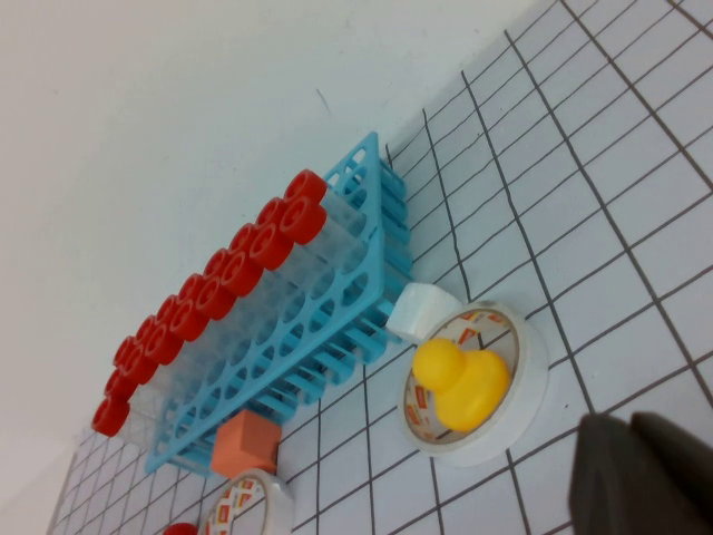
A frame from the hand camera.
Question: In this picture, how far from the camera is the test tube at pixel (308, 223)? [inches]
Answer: 15.7 inches

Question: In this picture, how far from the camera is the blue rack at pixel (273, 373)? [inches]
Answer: 16.7 inches

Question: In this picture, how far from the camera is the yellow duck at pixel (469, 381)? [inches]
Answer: 12.8 inches

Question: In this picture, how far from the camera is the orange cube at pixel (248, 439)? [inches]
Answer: 17.1 inches

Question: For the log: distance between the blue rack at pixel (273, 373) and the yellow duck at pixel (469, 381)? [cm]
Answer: 14.5 centimeters

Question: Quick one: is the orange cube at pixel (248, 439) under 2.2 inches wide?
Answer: yes

